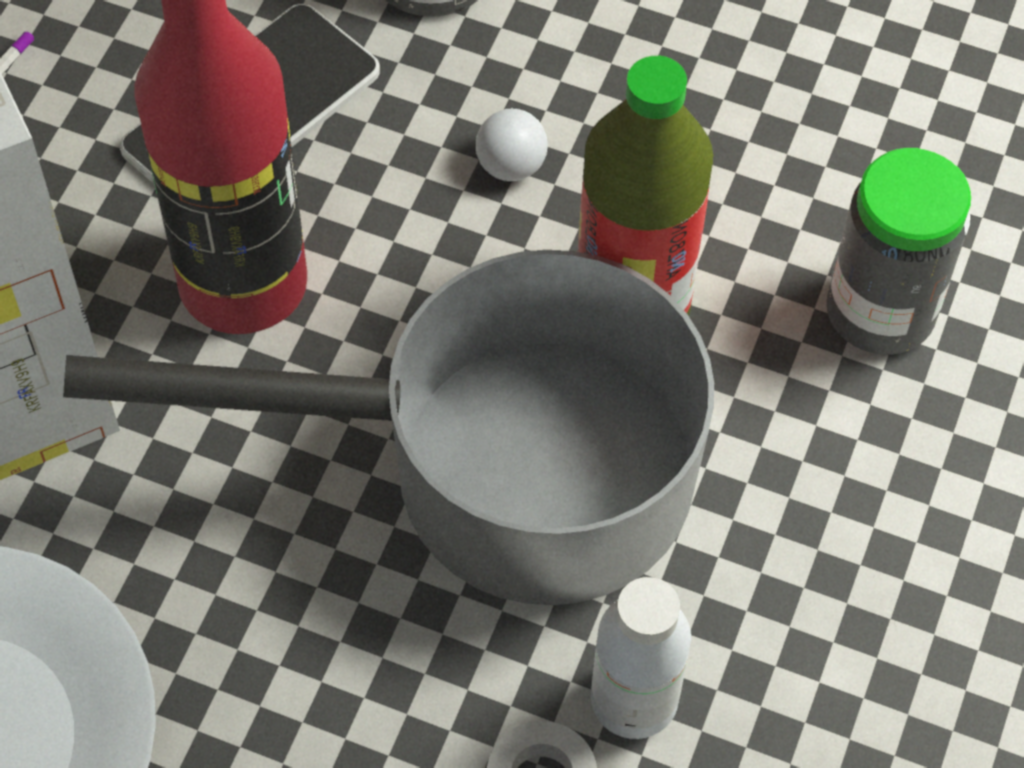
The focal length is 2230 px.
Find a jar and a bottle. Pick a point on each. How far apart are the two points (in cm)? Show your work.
Jar: at (898, 250), depth ~ 119.5 cm
Bottle: at (648, 181), depth ~ 114.9 cm
Difference in the image plane ~ 14.0 cm
Depth difference = 119.5 - 114.9 = 4.6 cm
Distance = sqrt(difference in the image plane**2 + depth difference**2) = sqrt(14.0**2 + 4.6**2) = 14.7 cm
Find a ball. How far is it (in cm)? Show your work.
Location: (511, 144)
Edge pixels: (512, 109), (512, 180)
Size in pixels = 180 - 109 = 71 px
True size ~ 4.2 cm
Depth = focal length * true size / size in pixels = 2230 * 4.2 / 71 = 131.9 cm
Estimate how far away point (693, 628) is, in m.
1.203
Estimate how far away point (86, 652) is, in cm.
118.0
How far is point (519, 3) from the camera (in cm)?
141.2
